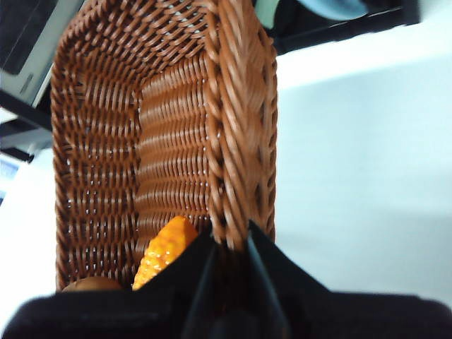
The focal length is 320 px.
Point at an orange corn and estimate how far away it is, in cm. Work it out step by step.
Position in the image: (176, 236)
Edges: (135, 277), (189, 223)
Span in pixels = sqrt((189 - 135)^2 + (277 - 223)^2) = 76 px
Actual span: about 4.8 cm
Depth = focal length * actual span / span in pixels = 320 * 4.8 / 76 = 20.2 cm
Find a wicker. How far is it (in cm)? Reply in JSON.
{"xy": [164, 85], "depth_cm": 24.1}
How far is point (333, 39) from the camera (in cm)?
42.7
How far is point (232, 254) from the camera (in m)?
0.109
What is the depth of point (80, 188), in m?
0.237
